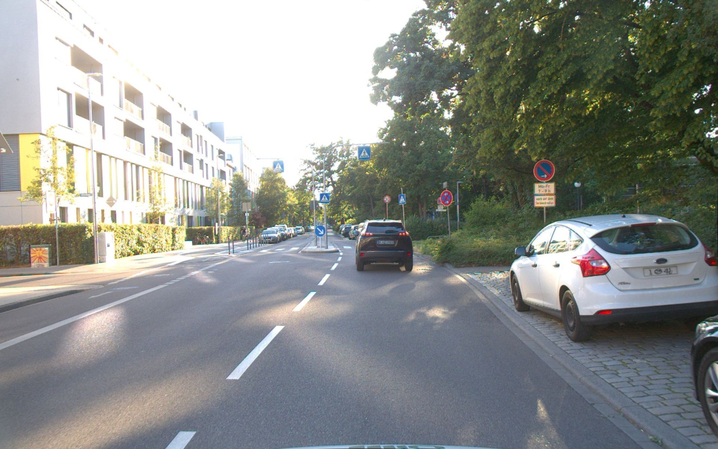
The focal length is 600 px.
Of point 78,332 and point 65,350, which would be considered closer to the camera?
point 65,350

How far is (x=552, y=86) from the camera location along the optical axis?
12637 millimetres

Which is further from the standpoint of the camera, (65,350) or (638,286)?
(65,350)

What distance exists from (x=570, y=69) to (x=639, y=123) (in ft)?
10.2

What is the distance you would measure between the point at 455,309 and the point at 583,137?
10398 millimetres

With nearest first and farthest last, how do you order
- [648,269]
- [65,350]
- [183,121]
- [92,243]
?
[648,269]
[65,350]
[92,243]
[183,121]

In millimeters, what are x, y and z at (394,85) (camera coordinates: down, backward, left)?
(-4795, -22394, -1107)

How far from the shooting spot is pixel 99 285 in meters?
18.3

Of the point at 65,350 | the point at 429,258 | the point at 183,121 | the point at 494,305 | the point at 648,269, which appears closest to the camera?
the point at 648,269

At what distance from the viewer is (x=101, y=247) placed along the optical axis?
29.6 meters

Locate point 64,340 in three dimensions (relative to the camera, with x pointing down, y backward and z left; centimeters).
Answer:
(161, -855, 426)

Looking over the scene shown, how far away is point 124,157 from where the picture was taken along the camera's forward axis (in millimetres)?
46437

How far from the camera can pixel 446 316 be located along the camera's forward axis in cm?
981

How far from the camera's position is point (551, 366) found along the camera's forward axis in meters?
6.48

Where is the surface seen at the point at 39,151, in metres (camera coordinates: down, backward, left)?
(-3.19, -29.17, 15.71)

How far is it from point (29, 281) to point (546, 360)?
1994cm

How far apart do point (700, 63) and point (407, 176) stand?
134 feet

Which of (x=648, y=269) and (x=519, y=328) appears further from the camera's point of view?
(x=519, y=328)

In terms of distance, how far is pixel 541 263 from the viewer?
8744 millimetres

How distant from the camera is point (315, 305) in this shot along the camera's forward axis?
11.0 meters

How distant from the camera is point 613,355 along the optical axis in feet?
21.8

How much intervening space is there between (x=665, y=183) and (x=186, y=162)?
63.7 meters

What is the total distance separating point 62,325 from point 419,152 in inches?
1716
